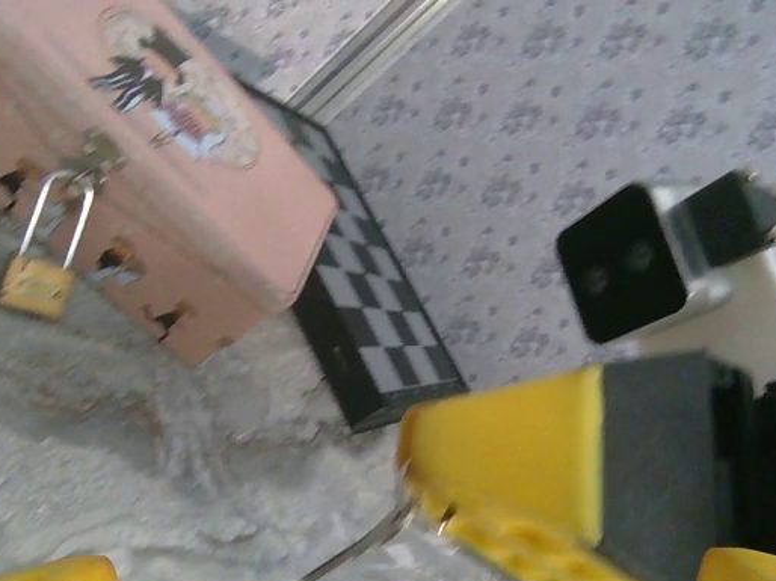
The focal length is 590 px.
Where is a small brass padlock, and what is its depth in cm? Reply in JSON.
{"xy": [36, 287], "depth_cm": 29.0}
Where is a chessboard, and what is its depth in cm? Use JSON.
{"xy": [376, 343], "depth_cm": 50.8}
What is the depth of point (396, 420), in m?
0.522
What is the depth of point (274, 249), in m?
0.355
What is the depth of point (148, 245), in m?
0.321
